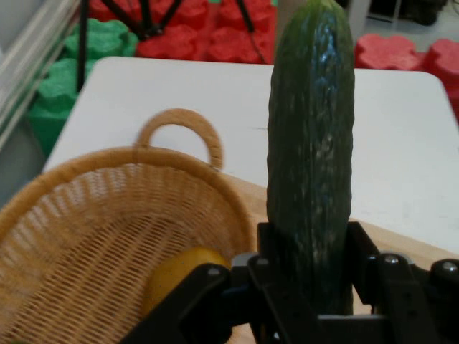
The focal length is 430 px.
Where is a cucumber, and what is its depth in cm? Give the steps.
Position in the image: (311, 99)
Edges: (267, 156), (351, 157)
Apparent size = √((351 - 267)² + (157 - 156)²) = 84 px
Real size ≈ 3.1 cm
Depth = focal length × real size / apparent size = 430 × 3.1 / 84 = 15.9 cm
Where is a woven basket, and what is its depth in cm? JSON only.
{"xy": [87, 232], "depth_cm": 50.0}
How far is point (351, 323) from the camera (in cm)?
11.0
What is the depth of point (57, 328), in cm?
43.2
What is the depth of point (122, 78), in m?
0.74
